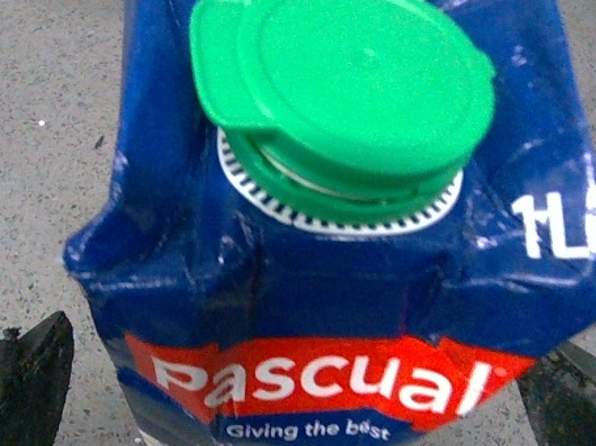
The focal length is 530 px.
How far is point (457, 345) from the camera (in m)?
0.067
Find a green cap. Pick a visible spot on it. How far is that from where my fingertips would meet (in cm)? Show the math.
Where the fingertips would meet: pixel (291, 332), depth ≈ 10.2 cm
Green cap: pixel (349, 93), depth ≈ 5.5 cm
Ahead = object depth − fingertip depth = 5.5 − 10.2 = -4.7 cm
Right of the fingertips ≈ 0.1 cm
Down from the fingertips ≈ -3.4 cm
Straight-line distance = √(ahead² + right² + down²) = √((-4.7)² + 0.1² + (-3.4)²) = 5.8 cm
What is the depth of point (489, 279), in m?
0.060
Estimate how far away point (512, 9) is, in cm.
6.7
